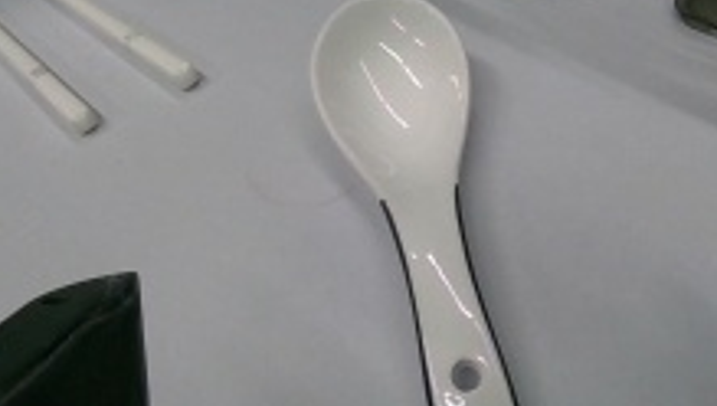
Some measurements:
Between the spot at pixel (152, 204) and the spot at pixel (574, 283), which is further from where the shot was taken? the spot at pixel (152, 204)
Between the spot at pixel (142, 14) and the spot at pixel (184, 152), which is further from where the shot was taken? the spot at pixel (142, 14)
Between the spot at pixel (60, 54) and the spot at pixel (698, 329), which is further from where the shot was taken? the spot at pixel (60, 54)
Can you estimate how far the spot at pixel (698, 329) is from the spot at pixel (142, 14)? around 21.4 centimetres
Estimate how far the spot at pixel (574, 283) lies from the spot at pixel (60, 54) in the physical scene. around 19.8 centimetres
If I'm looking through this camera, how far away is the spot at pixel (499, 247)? around 16.7 centimetres
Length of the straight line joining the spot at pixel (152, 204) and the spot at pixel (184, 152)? around 2.0 centimetres
